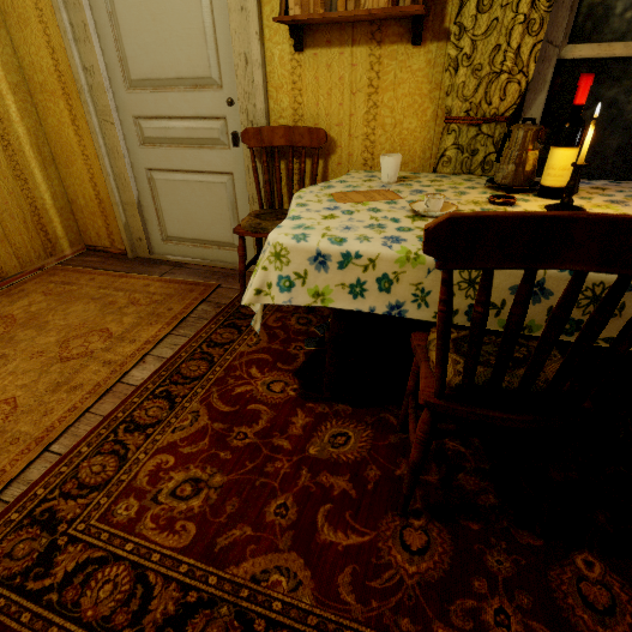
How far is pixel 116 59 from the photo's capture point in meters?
2.82

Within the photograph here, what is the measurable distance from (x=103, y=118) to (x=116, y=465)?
8.95 ft

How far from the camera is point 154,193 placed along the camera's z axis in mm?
3308

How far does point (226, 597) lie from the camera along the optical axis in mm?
1147

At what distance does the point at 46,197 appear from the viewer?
3.35m

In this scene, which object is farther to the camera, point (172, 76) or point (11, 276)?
point (11, 276)

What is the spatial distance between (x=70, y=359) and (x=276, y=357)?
1.21 metres

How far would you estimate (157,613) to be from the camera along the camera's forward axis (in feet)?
3.64

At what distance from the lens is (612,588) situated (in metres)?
1.17

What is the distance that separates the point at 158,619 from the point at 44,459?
0.92 metres

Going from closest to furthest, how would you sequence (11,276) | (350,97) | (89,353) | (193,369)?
(193,369)
(89,353)
(350,97)
(11,276)

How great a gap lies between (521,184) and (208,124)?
7.06 feet

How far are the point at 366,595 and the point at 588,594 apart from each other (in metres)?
0.68

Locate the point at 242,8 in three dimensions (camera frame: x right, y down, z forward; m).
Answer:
(-0.44, -1.82, 2.38)

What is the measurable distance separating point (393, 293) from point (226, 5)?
2270 mm

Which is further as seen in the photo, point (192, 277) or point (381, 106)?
point (192, 277)

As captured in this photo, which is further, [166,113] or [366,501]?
[166,113]

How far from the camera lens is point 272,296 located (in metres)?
1.47

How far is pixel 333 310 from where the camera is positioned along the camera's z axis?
5.53ft

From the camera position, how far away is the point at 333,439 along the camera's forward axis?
169cm

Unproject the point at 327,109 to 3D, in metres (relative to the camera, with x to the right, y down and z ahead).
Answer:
(0.07, -1.30, 2.49)

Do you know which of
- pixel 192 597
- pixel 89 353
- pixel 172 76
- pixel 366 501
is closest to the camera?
pixel 192 597

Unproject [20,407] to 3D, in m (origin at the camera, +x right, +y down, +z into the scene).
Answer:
(-1.48, 0.46, 1.88)
